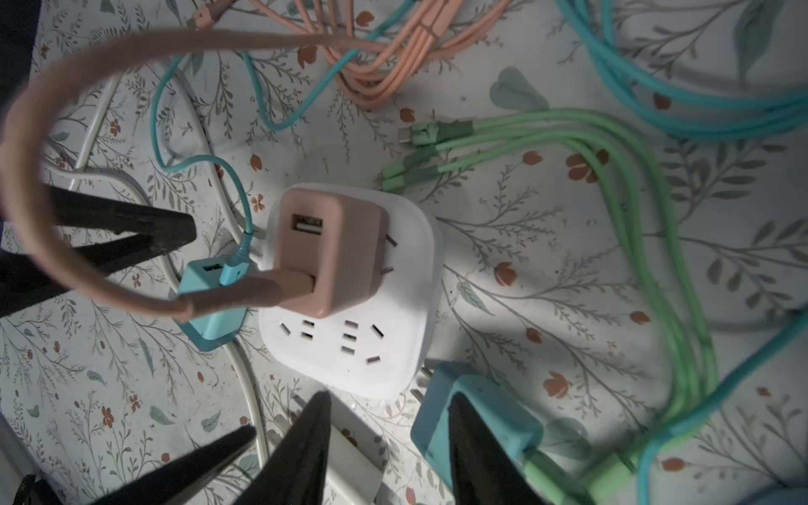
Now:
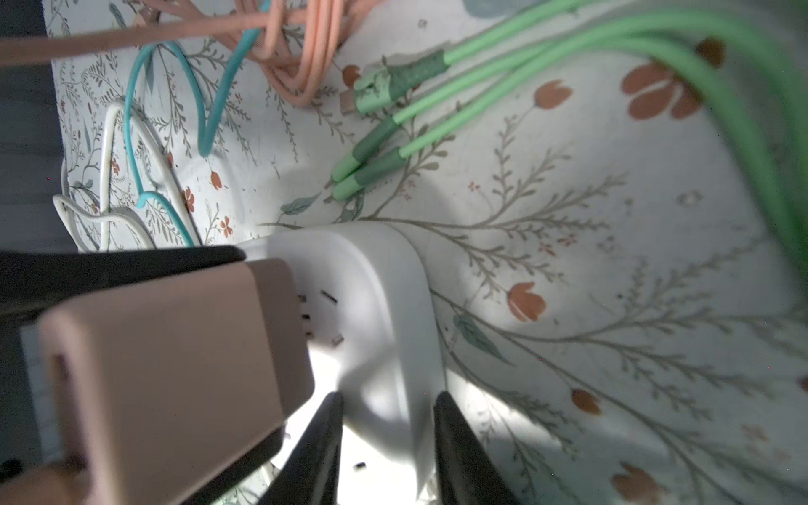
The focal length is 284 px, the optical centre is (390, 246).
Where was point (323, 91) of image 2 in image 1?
[381, 119]
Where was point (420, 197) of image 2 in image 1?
[445, 202]
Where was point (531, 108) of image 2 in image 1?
[520, 162]
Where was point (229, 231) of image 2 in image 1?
[260, 207]
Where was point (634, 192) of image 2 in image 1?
[567, 216]
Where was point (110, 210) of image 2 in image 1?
[89, 168]
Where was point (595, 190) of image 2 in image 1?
[549, 212]
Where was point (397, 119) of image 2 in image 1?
[437, 147]
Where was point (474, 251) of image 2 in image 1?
[477, 241]
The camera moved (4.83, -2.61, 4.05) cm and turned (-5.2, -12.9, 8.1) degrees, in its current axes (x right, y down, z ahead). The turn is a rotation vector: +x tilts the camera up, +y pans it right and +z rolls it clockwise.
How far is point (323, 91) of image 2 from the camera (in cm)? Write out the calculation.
Match in image 1: (381, 119)
Lens distortion: small, but non-square pixels can throw off triangulation
Depth ≈ 11.7 cm
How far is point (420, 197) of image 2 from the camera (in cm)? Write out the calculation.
Match in image 1: (445, 202)
Lens distortion: small
Without the rotation = (445, 202) rotated by (5.2, 12.9, -8.1) degrees = (508, 158)
Disparity in x = 508 - 420 = 88 px
Pixels from centre = 508 - 390 = 118 px
Depth = (focal length × move right - pixels from centre × move ahead) / disparity = (284 × 4.83 - 118 × 4.05) / 88 = (1371.72 - 477.9) / 88 = 893.82 / 88 = 10.2 cm
